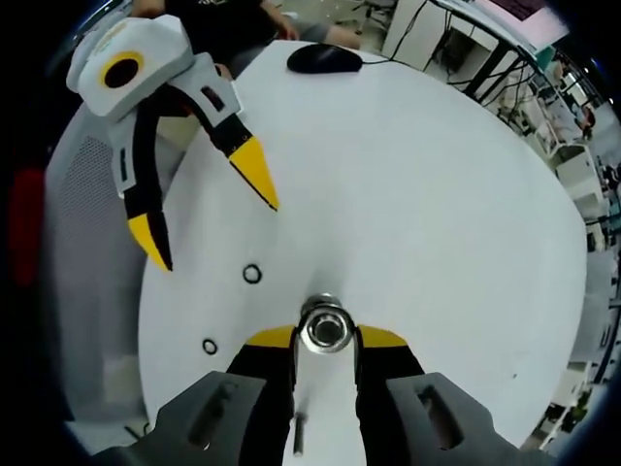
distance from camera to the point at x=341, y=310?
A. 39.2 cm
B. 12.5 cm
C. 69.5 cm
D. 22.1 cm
B
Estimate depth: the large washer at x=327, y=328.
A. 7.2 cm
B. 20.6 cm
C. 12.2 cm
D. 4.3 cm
C
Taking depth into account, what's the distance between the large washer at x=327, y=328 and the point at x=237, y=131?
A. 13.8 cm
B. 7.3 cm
A
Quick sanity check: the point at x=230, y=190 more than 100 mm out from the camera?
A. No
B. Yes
B
